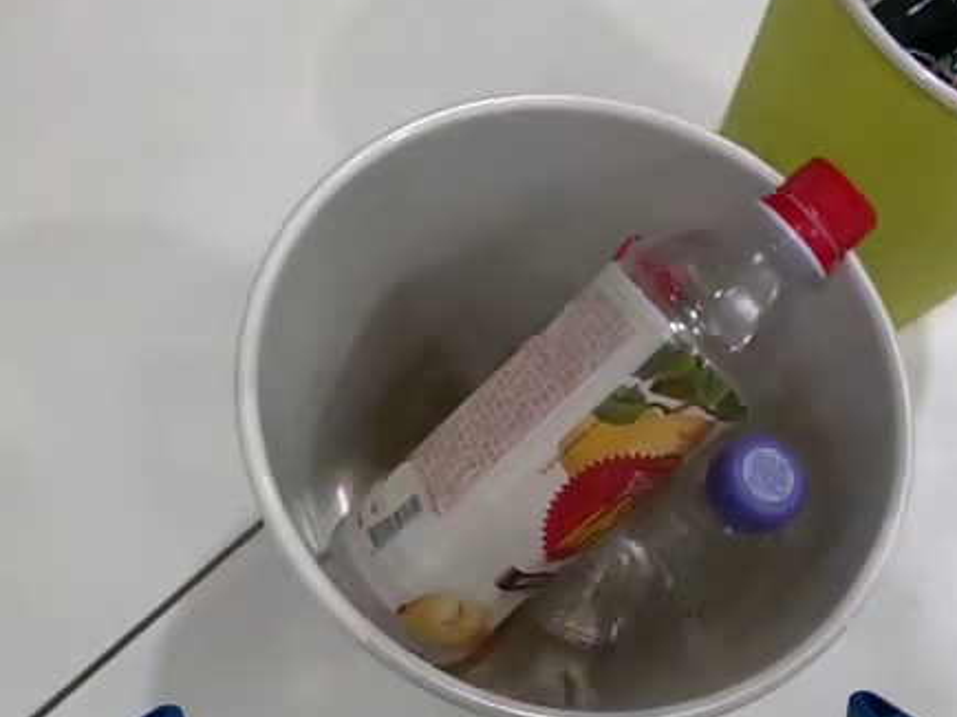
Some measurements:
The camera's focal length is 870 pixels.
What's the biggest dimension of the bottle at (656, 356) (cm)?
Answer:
20.4
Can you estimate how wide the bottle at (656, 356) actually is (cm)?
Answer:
6.1
